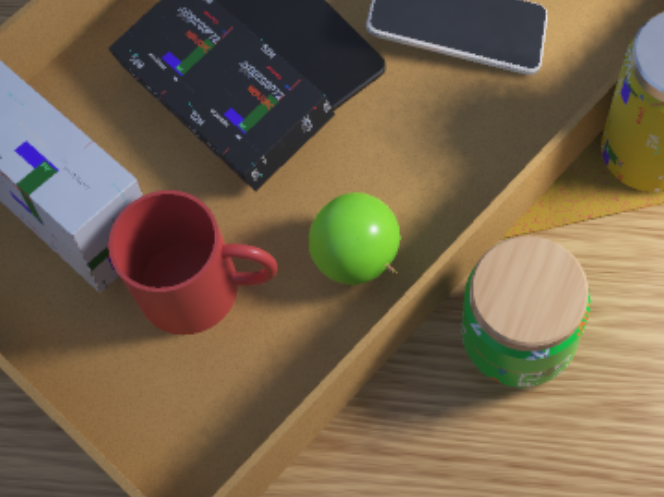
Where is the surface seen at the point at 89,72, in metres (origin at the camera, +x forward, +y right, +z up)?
(1.012, -0.206, 0.150)

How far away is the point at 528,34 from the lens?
981 mm

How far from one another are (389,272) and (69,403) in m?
0.262

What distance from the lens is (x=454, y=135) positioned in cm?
96.3

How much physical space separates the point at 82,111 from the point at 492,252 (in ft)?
1.259

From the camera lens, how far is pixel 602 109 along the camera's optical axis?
912 mm

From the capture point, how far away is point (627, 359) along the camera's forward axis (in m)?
0.885

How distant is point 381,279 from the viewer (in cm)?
91.8

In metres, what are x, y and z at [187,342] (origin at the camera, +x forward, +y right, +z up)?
(0.910, -0.110, -0.072)

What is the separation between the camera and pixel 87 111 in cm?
99.7

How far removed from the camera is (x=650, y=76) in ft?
2.643

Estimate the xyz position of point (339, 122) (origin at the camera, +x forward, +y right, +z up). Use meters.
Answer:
(0.976, 0.006, 0.104)

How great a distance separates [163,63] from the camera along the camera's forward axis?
3.160 feet

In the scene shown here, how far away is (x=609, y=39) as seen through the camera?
3.243ft
